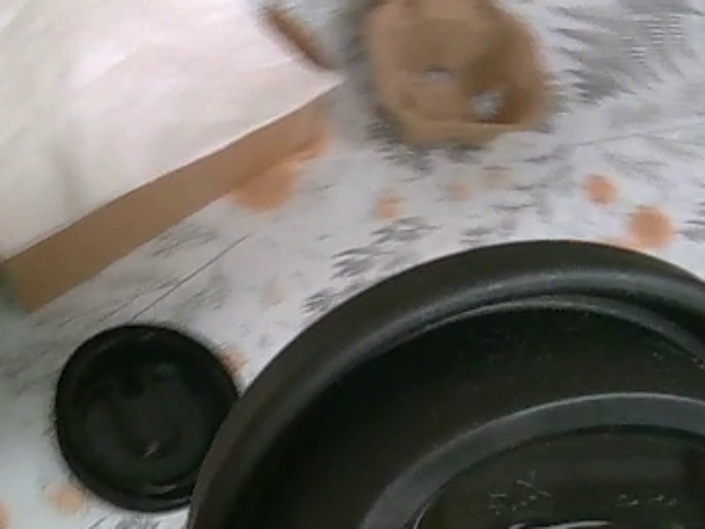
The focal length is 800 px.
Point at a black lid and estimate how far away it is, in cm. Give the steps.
Location: (144, 394)
Edges: (98, 495), (173, 331)
Apparent size = √((173 - 98)² + (495 - 331)²) = 180 px
True size ≈ 8.7 cm
Distance = focal length · true size / apparent size = 800 · 8.7 / 180 = 38.7 cm
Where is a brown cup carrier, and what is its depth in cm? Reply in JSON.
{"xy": [458, 62], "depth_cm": 51.2}
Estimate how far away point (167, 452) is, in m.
0.377
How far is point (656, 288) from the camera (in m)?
0.090
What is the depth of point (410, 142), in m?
0.496
